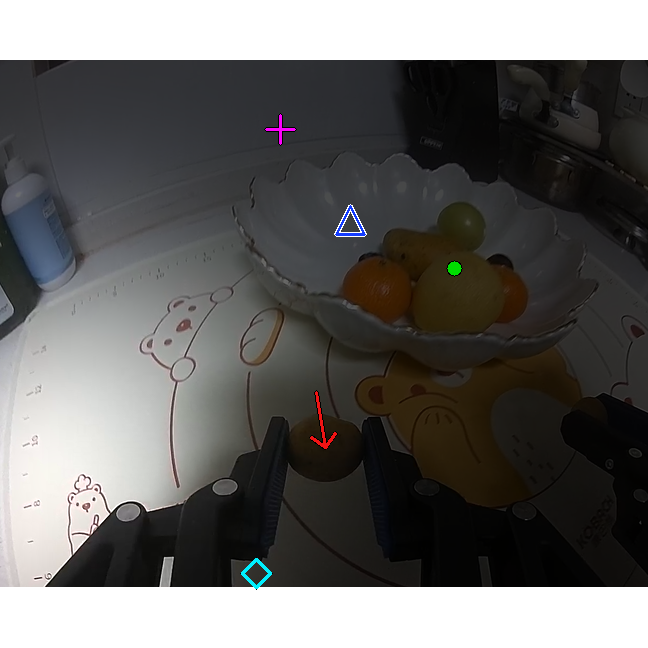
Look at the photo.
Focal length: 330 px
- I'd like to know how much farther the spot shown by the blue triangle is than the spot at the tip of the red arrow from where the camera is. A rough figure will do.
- 22 centimetres
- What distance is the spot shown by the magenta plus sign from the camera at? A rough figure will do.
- 39 centimetres
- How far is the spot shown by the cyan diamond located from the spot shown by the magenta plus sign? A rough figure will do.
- 47 centimetres
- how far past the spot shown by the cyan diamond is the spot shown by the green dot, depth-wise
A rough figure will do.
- 6 centimetres
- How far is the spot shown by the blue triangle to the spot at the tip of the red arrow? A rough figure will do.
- 26 centimetres
